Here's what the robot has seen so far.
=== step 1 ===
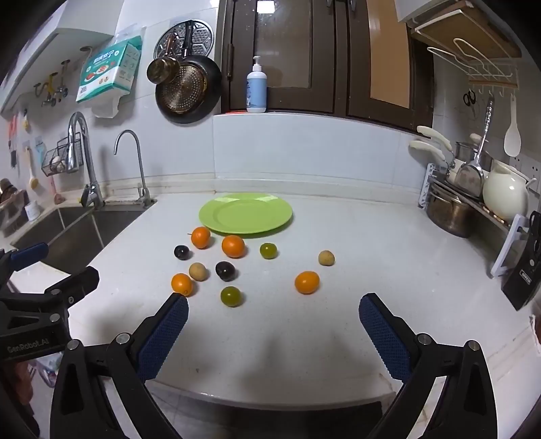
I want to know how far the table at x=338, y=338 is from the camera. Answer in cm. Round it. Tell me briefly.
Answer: Looks like 22 centimetres.
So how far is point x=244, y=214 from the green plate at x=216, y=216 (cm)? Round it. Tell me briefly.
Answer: About 7 centimetres, straight-line.
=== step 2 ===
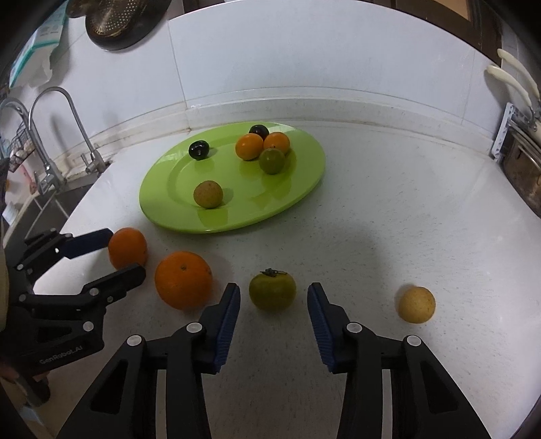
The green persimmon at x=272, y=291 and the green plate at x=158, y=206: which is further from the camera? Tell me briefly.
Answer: The green plate is the farther one.
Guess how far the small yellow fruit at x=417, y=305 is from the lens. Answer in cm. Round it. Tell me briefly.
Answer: 10 centimetres or so.
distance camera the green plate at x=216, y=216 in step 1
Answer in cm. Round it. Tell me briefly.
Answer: The depth is 47 centimetres.
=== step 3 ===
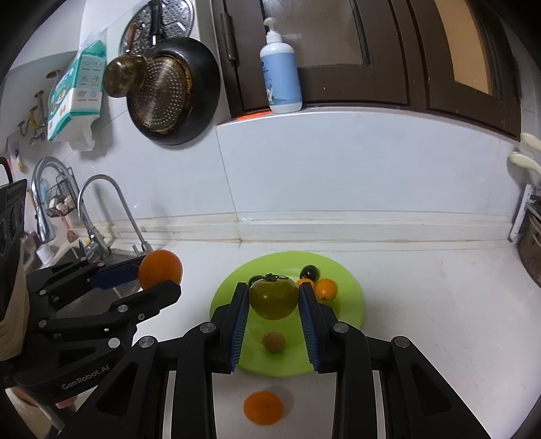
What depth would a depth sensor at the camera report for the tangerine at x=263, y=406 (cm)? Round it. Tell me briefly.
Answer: I'd estimate 15 centimetres.
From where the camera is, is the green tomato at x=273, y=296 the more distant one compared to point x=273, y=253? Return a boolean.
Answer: False
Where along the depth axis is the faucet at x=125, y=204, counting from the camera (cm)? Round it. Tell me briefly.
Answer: The camera is 36 centimetres from the faucet at x=125, y=204.
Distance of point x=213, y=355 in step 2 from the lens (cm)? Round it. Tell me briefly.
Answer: About 6 centimetres from the camera.
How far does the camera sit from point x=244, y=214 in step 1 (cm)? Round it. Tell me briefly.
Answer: The depth is 49 centimetres.
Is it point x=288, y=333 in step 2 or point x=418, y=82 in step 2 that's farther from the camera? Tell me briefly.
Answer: Point x=418, y=82 in step 2, by depth.
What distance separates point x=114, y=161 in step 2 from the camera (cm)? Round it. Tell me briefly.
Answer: Close to 34 centimetres.
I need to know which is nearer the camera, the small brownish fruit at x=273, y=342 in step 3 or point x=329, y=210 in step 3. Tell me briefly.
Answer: Closer: the small brownish fruit at x=273, y=342 in step 3
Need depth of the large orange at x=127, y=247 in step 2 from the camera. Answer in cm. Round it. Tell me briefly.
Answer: Looks like 14 centimetres.
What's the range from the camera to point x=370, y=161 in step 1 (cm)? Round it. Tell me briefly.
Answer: Maybe 57 centimetres.
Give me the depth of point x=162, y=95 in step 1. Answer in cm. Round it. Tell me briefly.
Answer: It's roughly 45 centimetres from the lens.
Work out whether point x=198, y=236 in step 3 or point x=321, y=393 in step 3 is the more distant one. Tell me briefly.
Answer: That would be point x=198, y=236 in step 3.
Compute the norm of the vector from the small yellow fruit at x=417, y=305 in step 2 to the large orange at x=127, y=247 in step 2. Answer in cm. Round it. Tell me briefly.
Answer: Around 21 centimetres.
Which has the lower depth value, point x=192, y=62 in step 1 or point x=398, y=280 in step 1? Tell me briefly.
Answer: The closer one is point x=398, y=280 in step 1.
